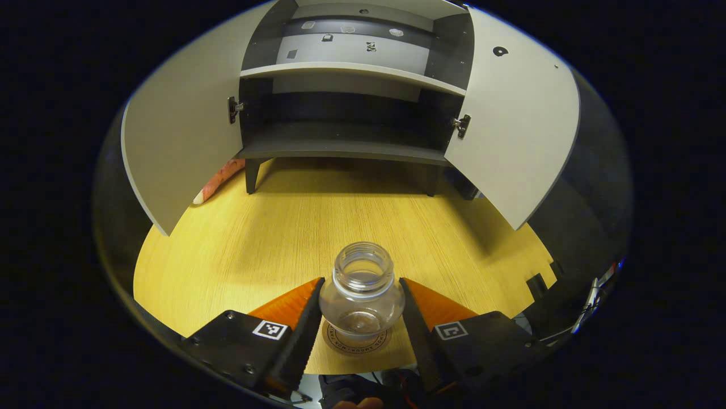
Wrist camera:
Question: how far between the point at [275, 302] and the point at [345, 221]
Give it in m. Roughly is fine. Leave out the unit.
Answer: 0.25

Question: Say the depth of the point at [378, 196]. Give it in m. Roughly is fine. Leave out the unit.
Answer: 0.41

Question: Depth of the point at [308, 115] from the viewer? Give it in m. Roughly is fine. Leave out the unit.
Answer: 0.47

Question: How far off is the point at [379, 82] from the point at [390, 233]? Give it in m. Roughly is fine. Leave out the unit.
Answer: 0.49

Question: Which sits closer to the camera, the point at [275, 302] or the point at [345, 221], in this frame?
Answer: point at [275, 302]

